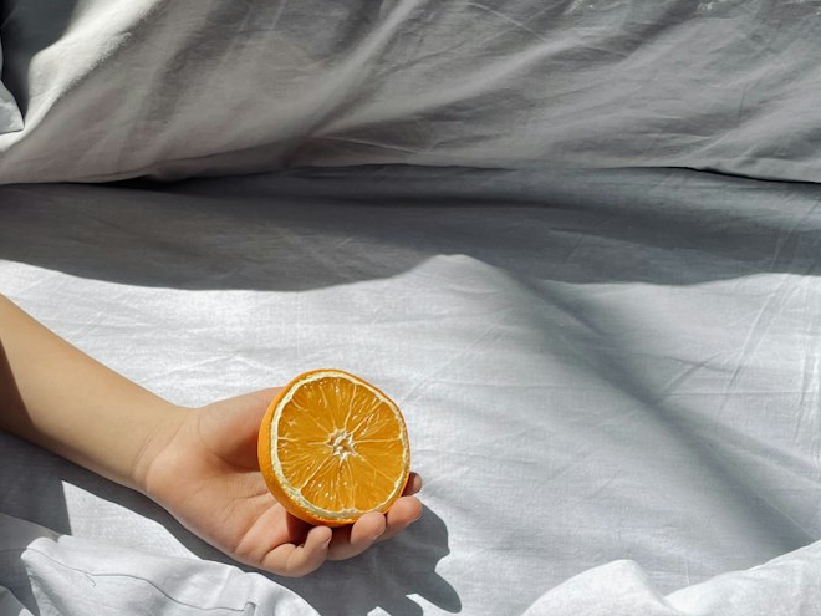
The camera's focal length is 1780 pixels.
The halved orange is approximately 2.8 in in width.
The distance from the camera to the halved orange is 33.0 in.
